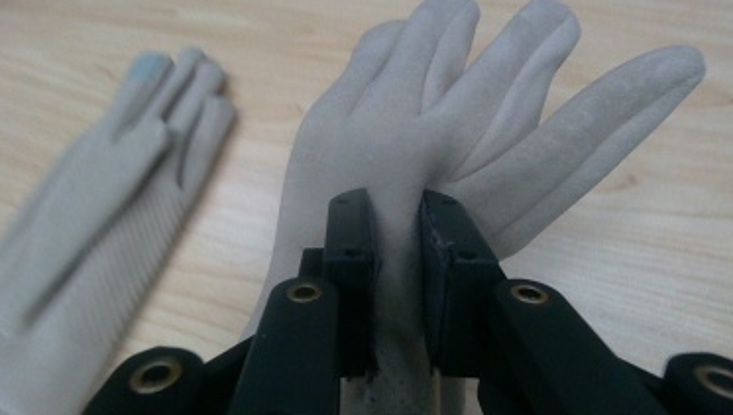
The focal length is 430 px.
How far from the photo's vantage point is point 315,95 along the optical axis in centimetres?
23.9

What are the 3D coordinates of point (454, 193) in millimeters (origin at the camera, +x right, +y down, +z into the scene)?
(24, -4, 120)

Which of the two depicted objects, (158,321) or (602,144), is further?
(158,321)

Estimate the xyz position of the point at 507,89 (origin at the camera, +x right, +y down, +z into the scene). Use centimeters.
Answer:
(4.7, -3.9, 14.4)

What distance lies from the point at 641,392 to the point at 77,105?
0.291 m

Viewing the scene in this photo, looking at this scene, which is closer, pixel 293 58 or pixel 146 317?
pixel 146 317

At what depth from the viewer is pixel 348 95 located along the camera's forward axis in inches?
6.02

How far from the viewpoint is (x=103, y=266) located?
7.32 inches

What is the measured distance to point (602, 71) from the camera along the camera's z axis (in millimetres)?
236

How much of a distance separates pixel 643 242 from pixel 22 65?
0.361m

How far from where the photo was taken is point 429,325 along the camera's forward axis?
0.087 meters

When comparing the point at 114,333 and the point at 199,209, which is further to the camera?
the point at 199,209

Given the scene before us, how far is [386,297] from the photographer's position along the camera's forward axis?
0.094m

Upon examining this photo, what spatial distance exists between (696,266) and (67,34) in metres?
0.375

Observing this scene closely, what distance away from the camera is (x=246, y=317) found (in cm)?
17.9

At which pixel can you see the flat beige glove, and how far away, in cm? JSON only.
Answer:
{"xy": [484, 101], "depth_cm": 13.9}

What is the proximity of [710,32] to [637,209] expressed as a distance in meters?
0.132

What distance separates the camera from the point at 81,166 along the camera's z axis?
0.203 metres
